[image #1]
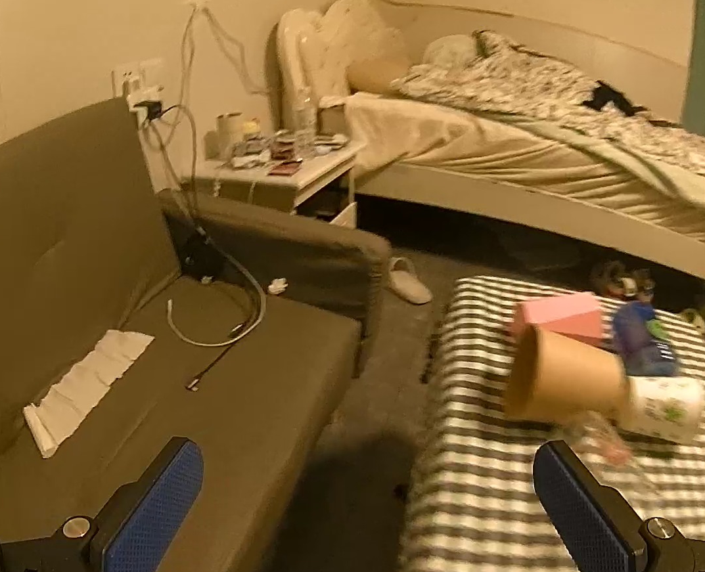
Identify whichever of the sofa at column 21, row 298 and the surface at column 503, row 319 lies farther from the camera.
the sofa at column 21, row 298
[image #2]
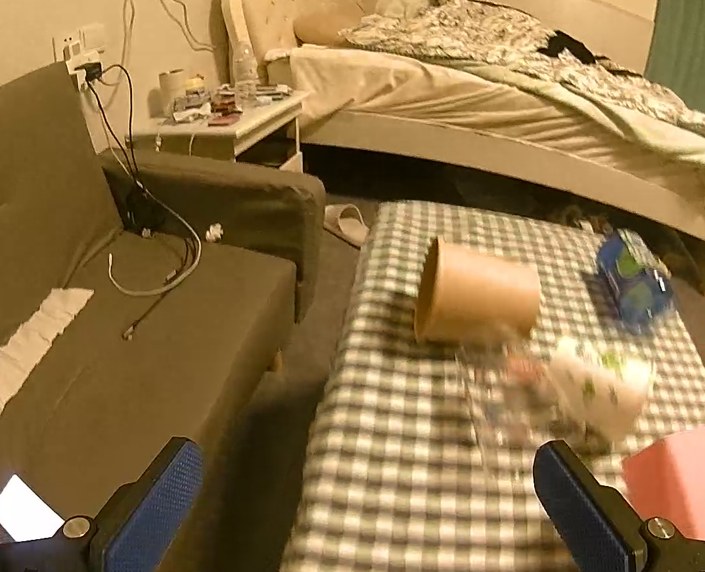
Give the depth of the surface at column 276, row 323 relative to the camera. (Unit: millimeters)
736 millimeters
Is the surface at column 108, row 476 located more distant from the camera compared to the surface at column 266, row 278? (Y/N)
N
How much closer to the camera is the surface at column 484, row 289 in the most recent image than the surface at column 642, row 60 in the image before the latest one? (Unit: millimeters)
1562 millimeters
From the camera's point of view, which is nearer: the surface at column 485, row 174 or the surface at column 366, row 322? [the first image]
the surface at column 366, row 322
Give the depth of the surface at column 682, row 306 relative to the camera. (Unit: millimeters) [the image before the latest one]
1292 millimeters
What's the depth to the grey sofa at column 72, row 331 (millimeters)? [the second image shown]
592 millimeters
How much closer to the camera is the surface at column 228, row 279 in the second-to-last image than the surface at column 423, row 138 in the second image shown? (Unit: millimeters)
435 millimeters
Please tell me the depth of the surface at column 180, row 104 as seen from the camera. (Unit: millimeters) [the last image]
959 millimeters
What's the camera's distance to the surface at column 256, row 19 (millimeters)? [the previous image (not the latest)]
1144 millimeters
